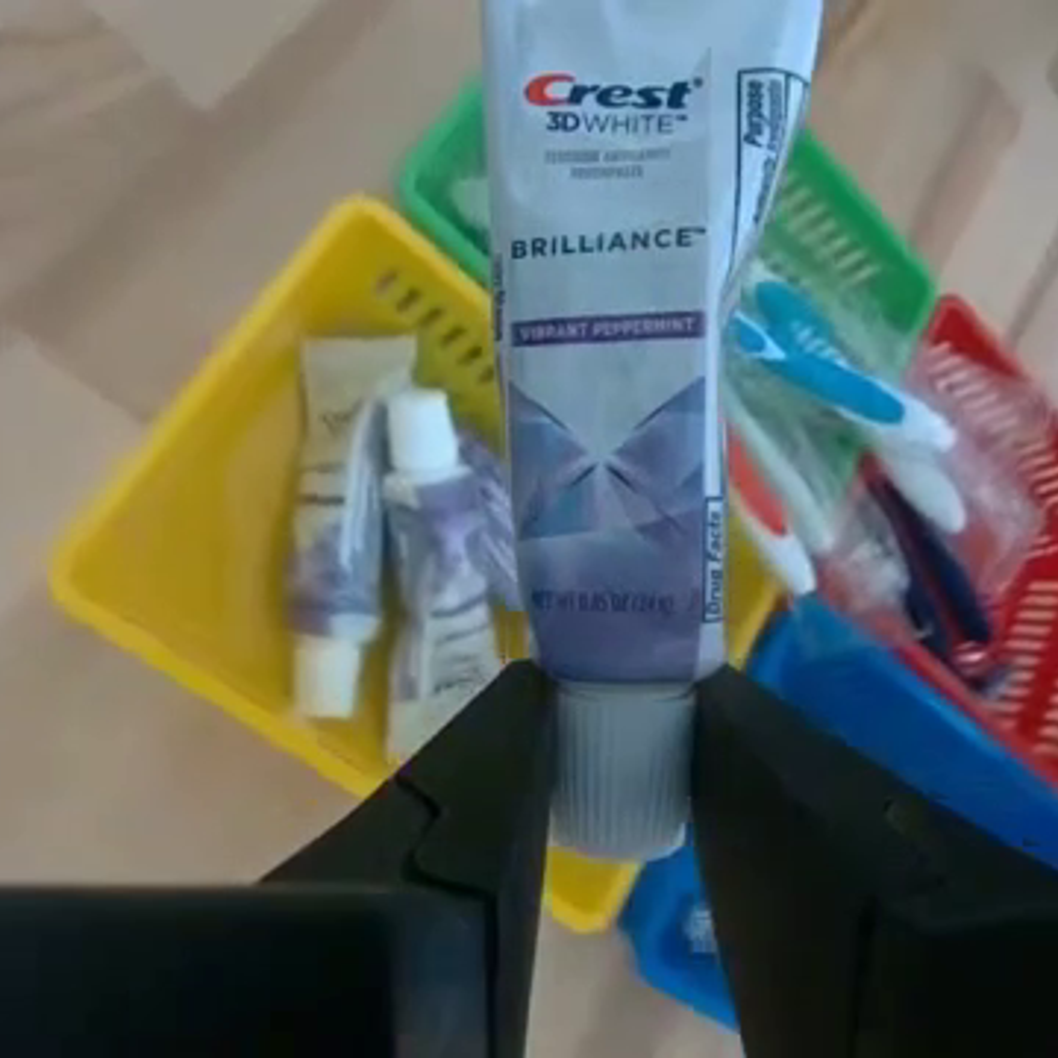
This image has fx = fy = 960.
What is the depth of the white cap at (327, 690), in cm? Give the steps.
True size ≈ 2.1 cm
Opposite edges: (327, 639), (327, 718)
Size in pixels = 718 − 639 = 79 px
Depth = focal length × true size ÷ size in pixels = 960 × 2.1 ÷ 79 = 25.5 cm
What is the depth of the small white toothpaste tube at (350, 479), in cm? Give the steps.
True size ≈ 9.9 cm
Opposite edges: (338, 720), (358, 338)
Size in pixels = √((358 − 338)² + (720 − 338)²) = 383 px
Depth = focal length × true size ÷ size in pixels = 960 × 9.9 ÷ 383 = 24.8 cm
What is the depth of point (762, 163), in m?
0.090
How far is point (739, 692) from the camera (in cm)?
9.5
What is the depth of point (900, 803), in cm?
7.1
